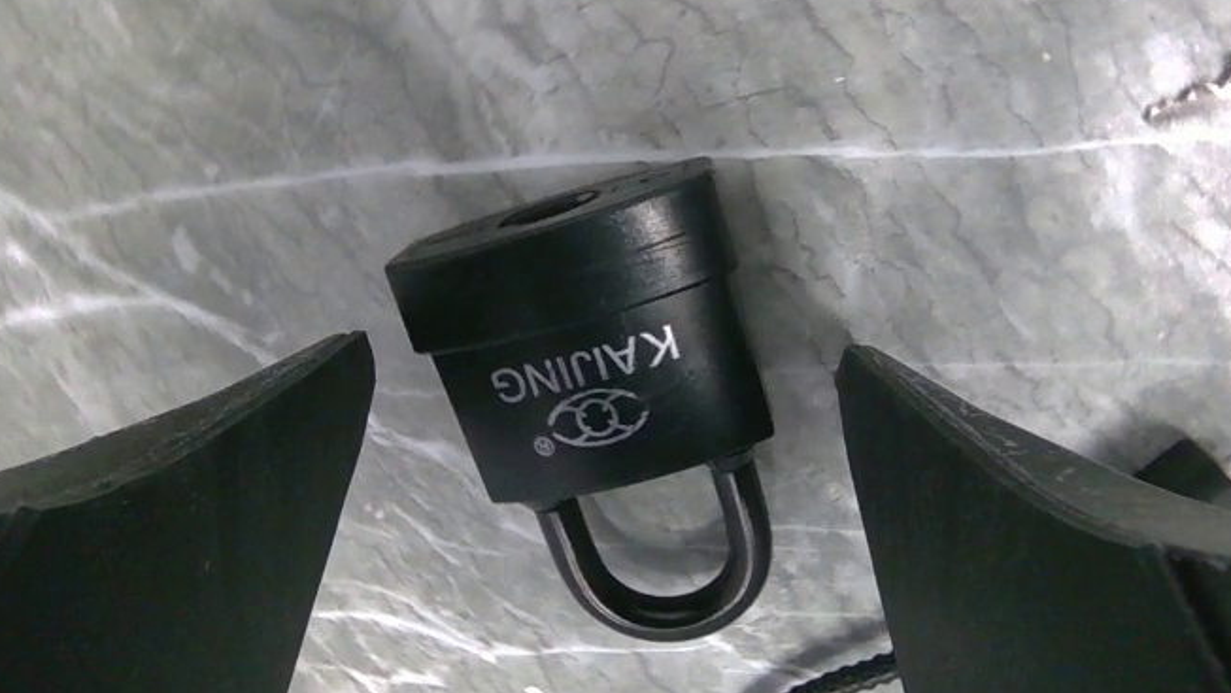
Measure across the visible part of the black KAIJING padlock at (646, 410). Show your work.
Physical size ≈ 5.1 cm
Opposite edges: (474, 458), (758, 379)
Size in pixels = √((758 - 474)² + (458 - 379)²) = 295 px
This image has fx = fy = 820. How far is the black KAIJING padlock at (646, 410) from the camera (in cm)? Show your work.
Depth = focal length × physical size / size in pixels = 820 × 5.1 / 295 = 14.2 cm
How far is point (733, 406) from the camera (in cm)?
13.5
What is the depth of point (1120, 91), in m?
0.136
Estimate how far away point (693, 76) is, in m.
0.145
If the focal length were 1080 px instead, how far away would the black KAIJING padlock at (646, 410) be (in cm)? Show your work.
Depth = focal length × physical size / size in pixels = 1080 × 5.1 / 295 = 18.7 cm
